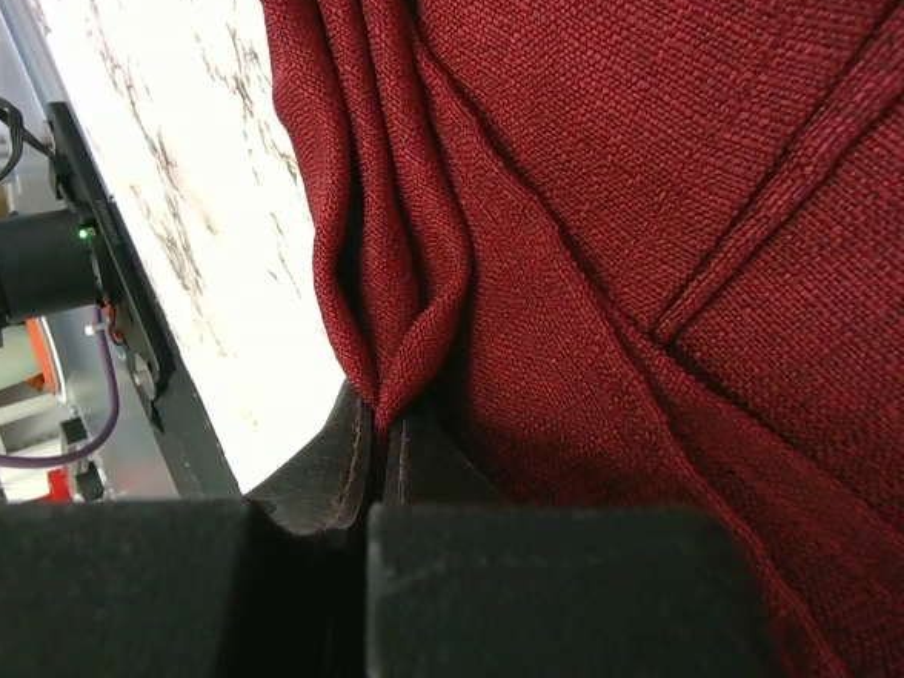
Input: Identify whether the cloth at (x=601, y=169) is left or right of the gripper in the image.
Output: My answer: right.
